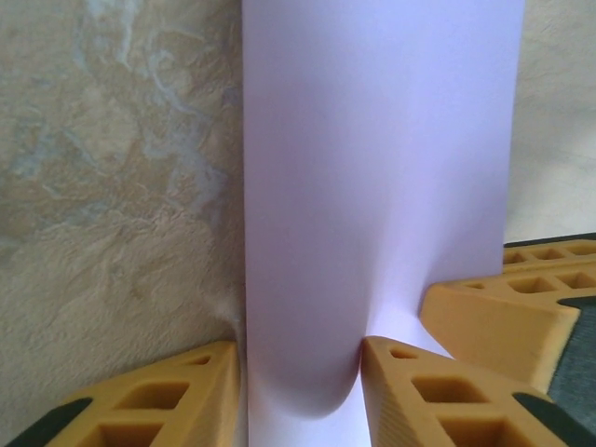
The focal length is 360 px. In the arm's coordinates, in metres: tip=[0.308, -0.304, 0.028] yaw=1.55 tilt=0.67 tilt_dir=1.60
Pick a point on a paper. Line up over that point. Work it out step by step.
Paper: at (379, 100)
Where the gripper would land: (297, 353)
Error right in the picture ≈ 0.023 m
Error up in the picture ≈ 0.061 m
Picture right, in the arm's axes = (cos(yaw), sin(yaw)) = (cos(1.55), sin(1.55)) = (0.021, 1.000)
Picture up, in the arm's axes = (-sin(yaw), cos(yaw)) = (-1.000, 0.021)
Move = error right * picture right + error up * picture up = 0.023 * (0.021, 1.000) + 0.061 * (-1.000, 0.021) = (-0.061, 0.024) m
New position = tip + move = (0.308, -0.304) + (-0.061, 0.024) = (0.247, -0.280) m
Length of the move = sqrt((-0.061)^2 + 0.024^2) = 0.066 m
Lined up before the move (within 0.02 m)? 0.066 >= 0.02, so no
